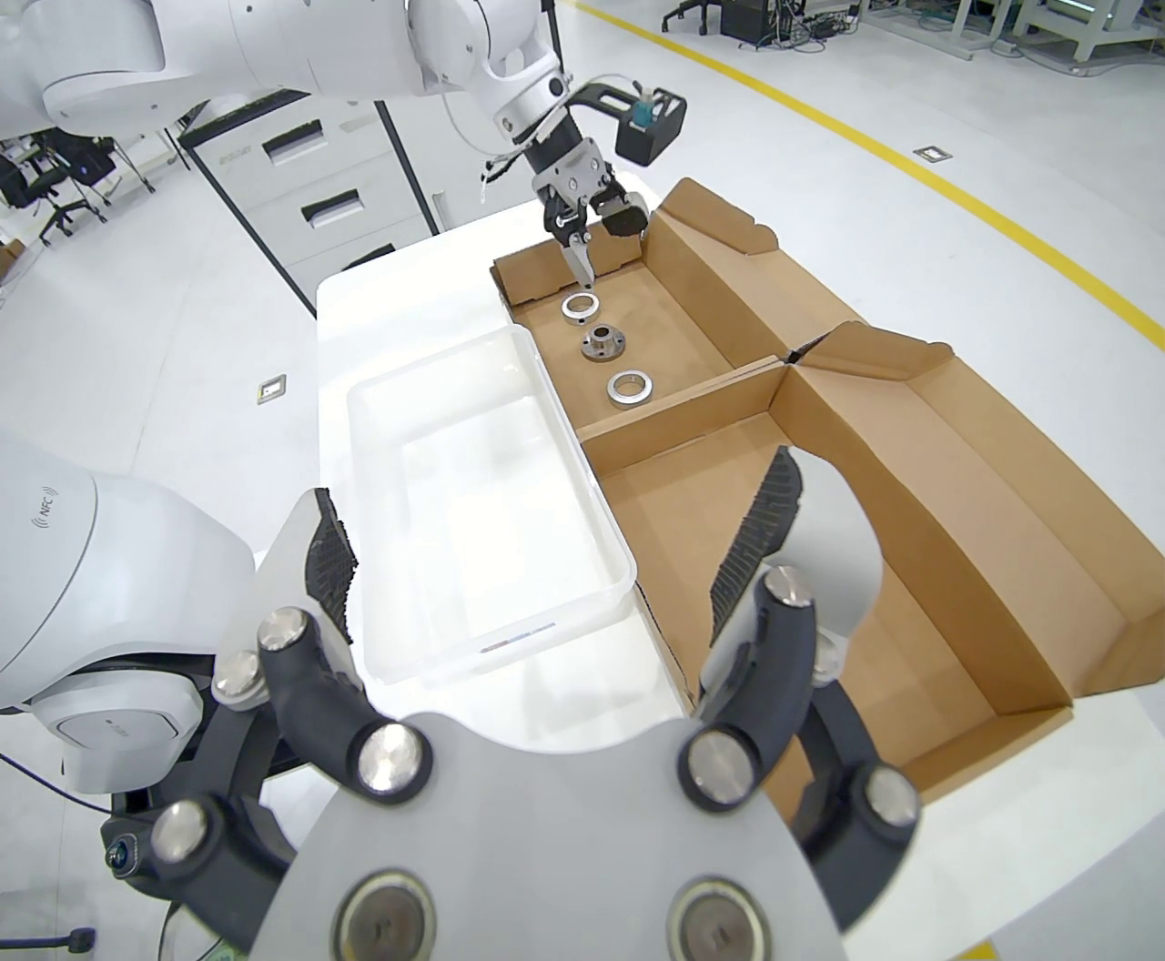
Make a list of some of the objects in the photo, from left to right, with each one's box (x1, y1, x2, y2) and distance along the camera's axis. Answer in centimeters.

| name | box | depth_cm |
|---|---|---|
| white drawer cabinet | [199, 97, 399, 213] | 82.6 |
| white drawer cabinet | [244, 153, 420, 264] | 94.4 |
| white drawer cabinet | [287, 214, 431, 305] | 102.8 |
| clear plastic bin | [348, 325, 636, 683] | 43.5 |
| brown cardboard box | [497, 185, 1165, 798] | 27.2 |
| silver metal ring | [562, 291, 600, 326] | 57.2 |
| silver metal ring | [607, 369, 653, 409] | 49.7 |

